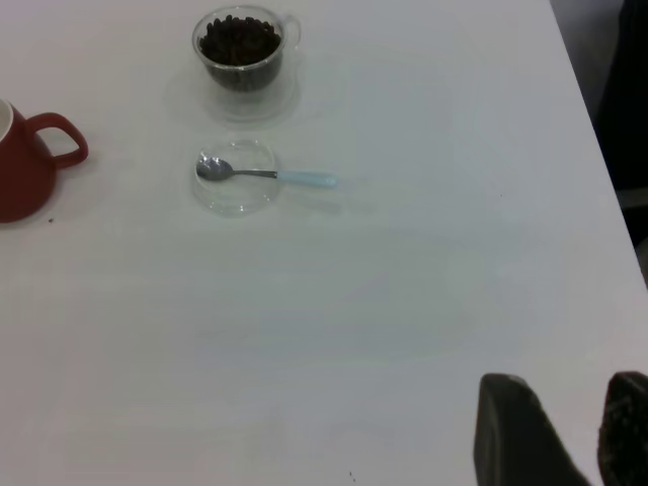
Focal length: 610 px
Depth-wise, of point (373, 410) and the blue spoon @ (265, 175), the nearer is point (373, 410).
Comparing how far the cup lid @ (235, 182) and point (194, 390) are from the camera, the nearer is point (194, 390).
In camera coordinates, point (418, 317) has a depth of 19.8 inches.
